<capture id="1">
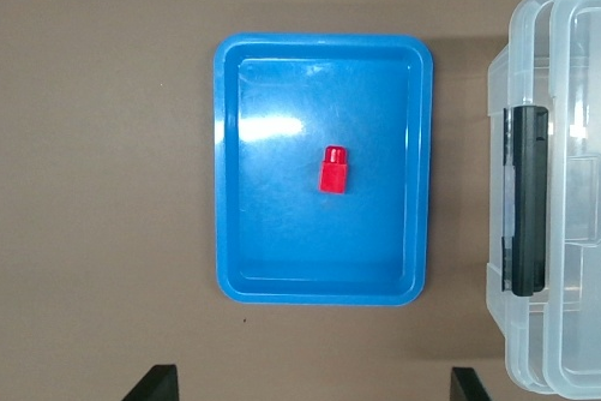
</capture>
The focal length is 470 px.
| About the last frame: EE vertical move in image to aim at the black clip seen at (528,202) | Up. |
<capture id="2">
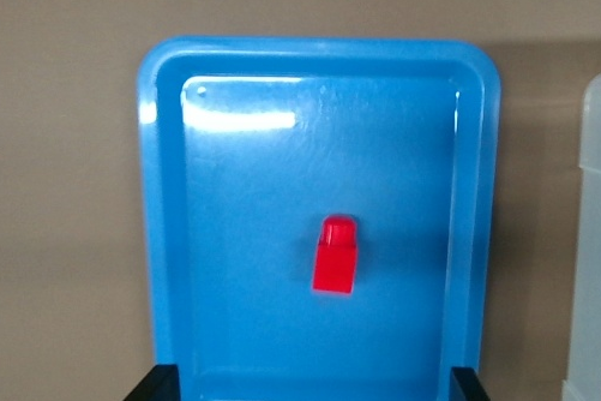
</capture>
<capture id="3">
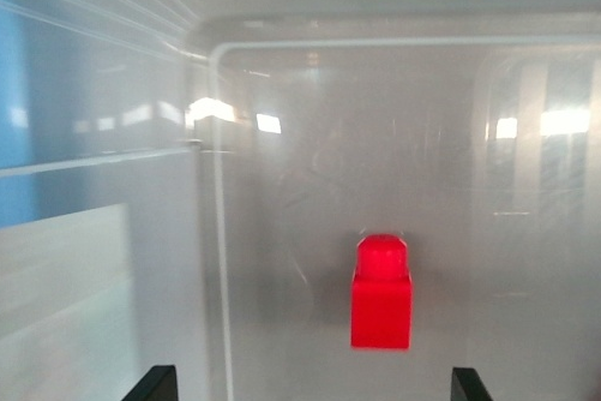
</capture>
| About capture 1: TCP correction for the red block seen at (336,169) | Right 0.1 centimeters / up 8.6 centimeters. |
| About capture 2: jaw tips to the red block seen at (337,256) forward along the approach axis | 19.2 centimeters. |
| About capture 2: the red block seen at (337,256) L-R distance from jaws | Right 0.6 centimeters. |
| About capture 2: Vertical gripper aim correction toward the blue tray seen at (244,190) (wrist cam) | Up. |
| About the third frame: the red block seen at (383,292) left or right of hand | Right. |
